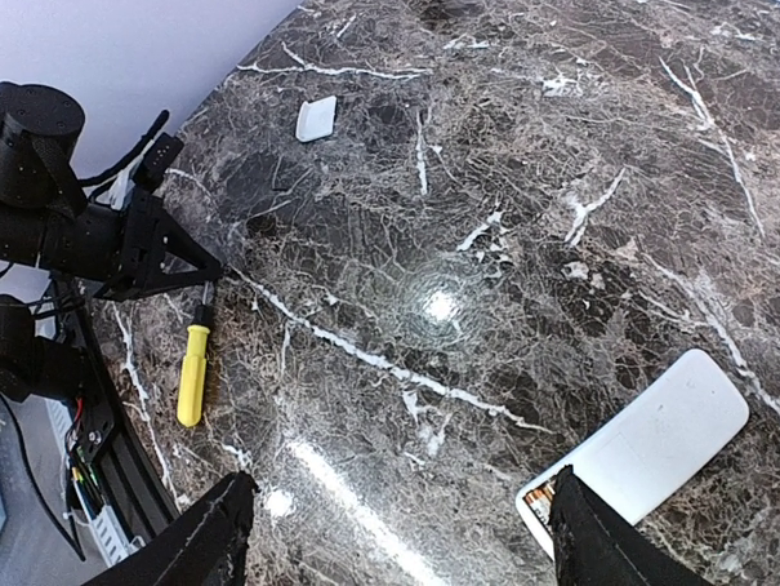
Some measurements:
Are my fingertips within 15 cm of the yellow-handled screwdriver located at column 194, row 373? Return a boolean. False
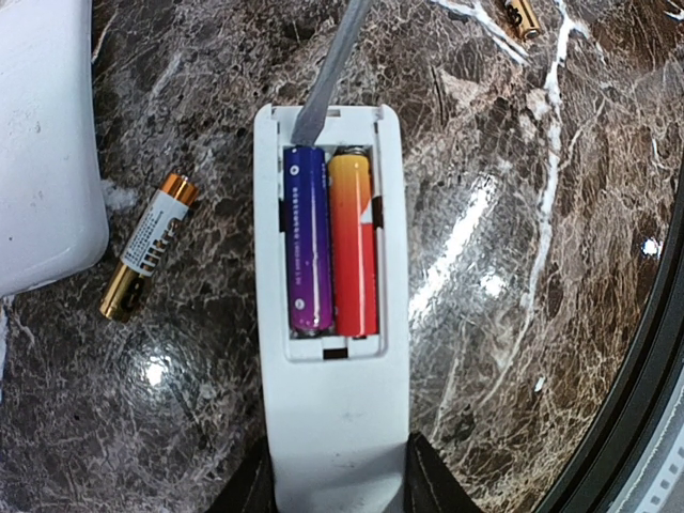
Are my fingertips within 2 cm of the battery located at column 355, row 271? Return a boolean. False
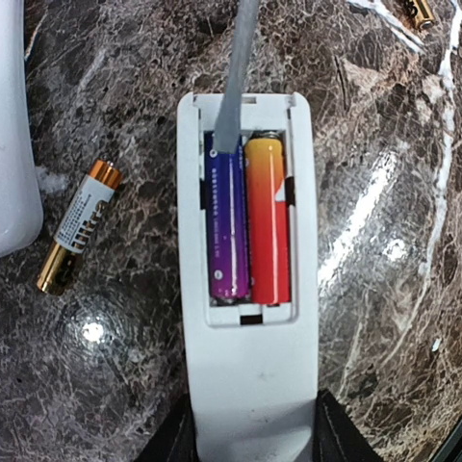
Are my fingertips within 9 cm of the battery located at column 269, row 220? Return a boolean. True
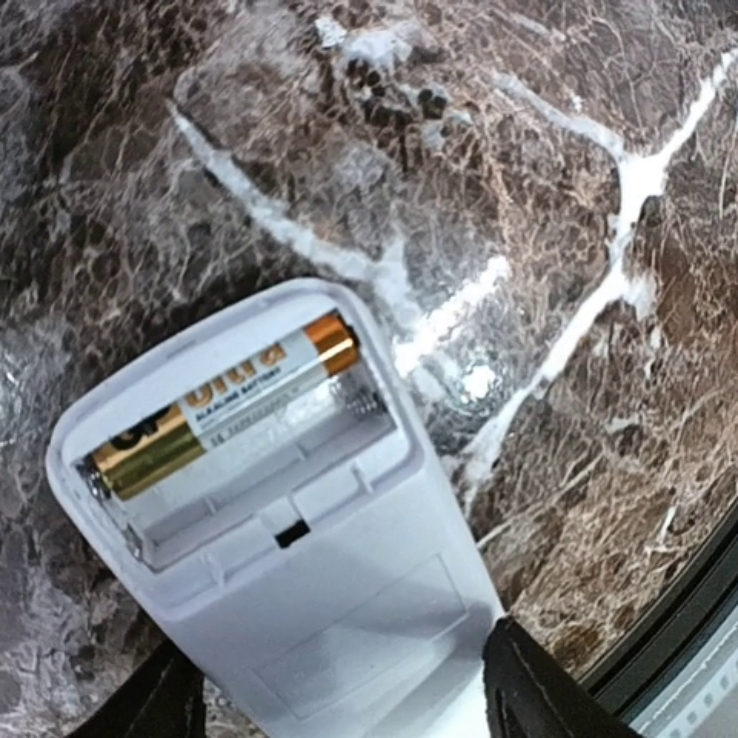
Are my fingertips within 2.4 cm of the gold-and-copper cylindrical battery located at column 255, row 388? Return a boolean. False
